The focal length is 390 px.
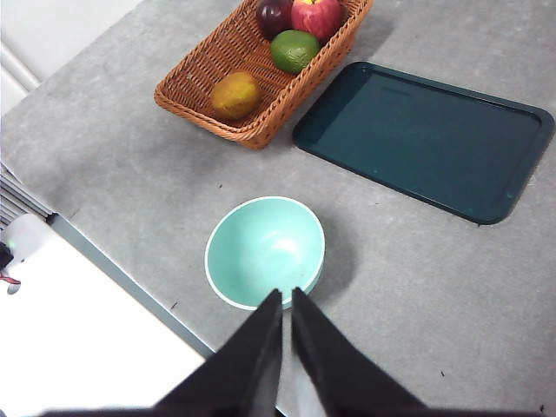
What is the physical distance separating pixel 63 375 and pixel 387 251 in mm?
364

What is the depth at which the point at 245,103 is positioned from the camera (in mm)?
514

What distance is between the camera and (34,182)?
1.934ft

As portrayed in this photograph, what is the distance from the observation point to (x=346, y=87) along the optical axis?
53.4cm

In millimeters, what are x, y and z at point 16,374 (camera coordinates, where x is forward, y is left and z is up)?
(428, 294, -184)

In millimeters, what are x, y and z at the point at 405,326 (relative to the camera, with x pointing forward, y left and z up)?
(361, -110, -109)

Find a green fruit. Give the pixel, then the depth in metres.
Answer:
(294, 49), 0.523 metres

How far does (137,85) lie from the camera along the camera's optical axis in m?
0.655

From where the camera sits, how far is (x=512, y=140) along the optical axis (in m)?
0.430

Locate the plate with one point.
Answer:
(426, 138)

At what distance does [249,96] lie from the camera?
0.513 m

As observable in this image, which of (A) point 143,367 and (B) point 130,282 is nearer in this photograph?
(A) point 143,367

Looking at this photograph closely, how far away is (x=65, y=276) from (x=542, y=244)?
52.5 centimetres

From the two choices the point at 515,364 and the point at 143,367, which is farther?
the point at 143,367

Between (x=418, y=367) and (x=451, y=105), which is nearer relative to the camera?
(x=418, y=367)

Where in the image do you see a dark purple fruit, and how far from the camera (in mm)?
(274, 15), 555 mm

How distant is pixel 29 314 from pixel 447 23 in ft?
2.182

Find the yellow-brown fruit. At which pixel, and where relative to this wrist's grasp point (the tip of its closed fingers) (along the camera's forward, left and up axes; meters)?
(234,95), offset (0.385, 0.067, 0.175)

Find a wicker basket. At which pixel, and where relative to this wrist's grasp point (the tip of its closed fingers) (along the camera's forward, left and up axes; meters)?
(195, 88), offset (0.448, 0.131, 0.203)

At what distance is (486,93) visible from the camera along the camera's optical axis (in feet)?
1.562

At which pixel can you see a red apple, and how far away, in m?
(318, 16), 0.525 m

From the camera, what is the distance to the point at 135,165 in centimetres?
55.7

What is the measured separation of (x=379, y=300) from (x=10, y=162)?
0.608 m
